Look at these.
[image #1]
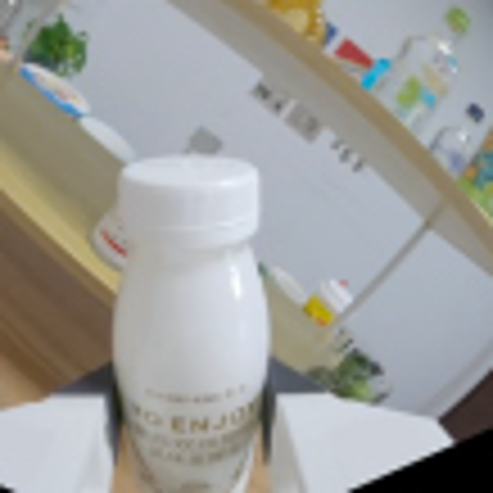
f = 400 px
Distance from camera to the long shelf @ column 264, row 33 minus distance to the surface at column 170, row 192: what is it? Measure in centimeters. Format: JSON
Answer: {"result_cm": 9.7}
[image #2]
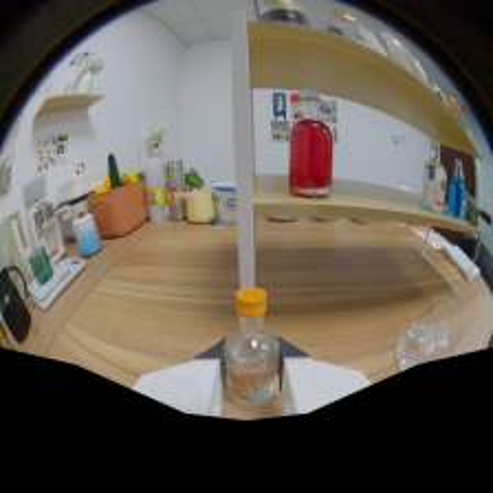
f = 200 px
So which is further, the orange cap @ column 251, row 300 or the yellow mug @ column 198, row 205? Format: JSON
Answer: {"result": "yellow mug"}
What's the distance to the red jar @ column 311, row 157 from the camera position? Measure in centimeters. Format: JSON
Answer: {"result_cm": 13.3}
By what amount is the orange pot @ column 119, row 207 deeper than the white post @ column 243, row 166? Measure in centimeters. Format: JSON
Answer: {"result_cm": 33.9}
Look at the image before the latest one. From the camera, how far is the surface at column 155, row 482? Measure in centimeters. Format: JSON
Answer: {"result_cm": 11.3}
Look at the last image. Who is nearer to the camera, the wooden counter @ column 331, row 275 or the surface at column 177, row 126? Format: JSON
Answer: {"result": "wooden counter @ column 331, row 275"}
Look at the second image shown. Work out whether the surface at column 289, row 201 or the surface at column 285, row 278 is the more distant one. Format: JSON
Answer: {"result": "surface at column 285, row 278"}
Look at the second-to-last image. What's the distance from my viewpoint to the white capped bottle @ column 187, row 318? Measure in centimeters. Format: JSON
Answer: {"result_cm": 8.9}
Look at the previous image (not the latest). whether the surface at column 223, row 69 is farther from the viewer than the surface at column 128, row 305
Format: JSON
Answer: {"result": true}
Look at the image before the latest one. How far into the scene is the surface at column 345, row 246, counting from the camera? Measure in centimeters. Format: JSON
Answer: {"result_cm": 215.7}
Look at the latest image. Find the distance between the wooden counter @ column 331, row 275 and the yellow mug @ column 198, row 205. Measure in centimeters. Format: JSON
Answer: {"result_cm": 39.9}
